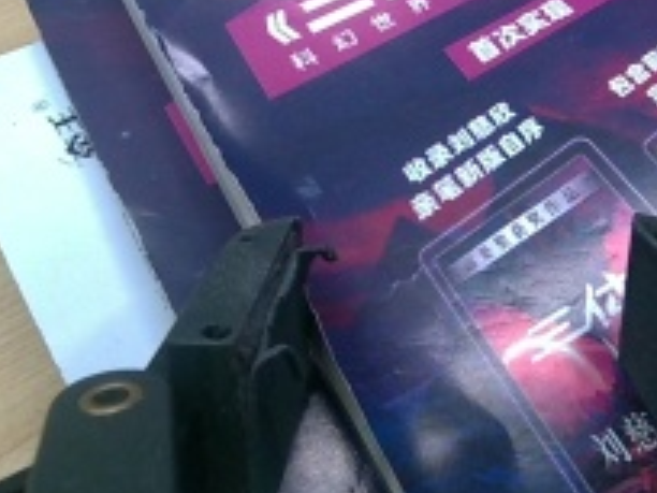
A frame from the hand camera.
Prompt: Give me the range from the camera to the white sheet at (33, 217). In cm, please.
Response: It's 14.4cm away.

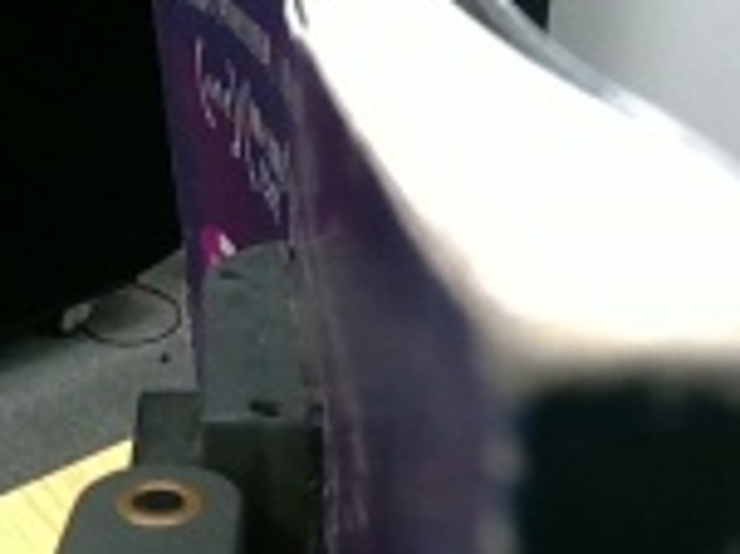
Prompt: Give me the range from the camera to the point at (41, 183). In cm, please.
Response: It's 150.0cm away.

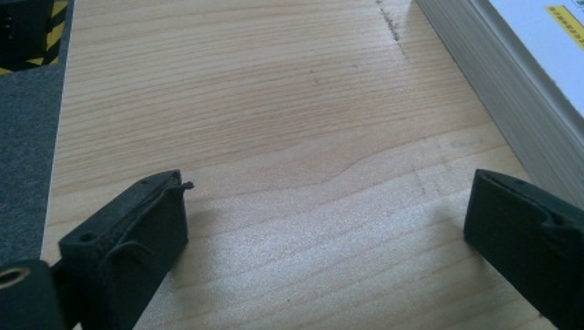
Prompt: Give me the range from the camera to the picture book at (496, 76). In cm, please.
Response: It's 11.2cm away.

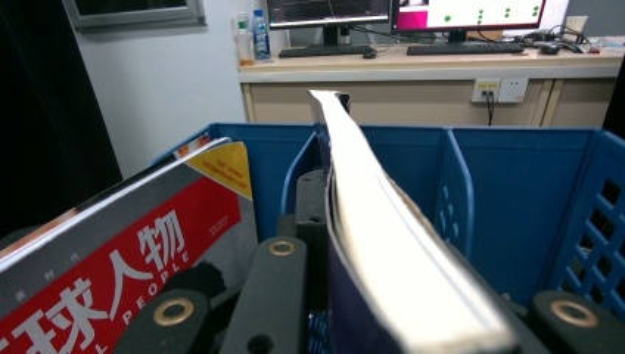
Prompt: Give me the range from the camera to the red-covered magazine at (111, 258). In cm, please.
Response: It's 14.9cm away.

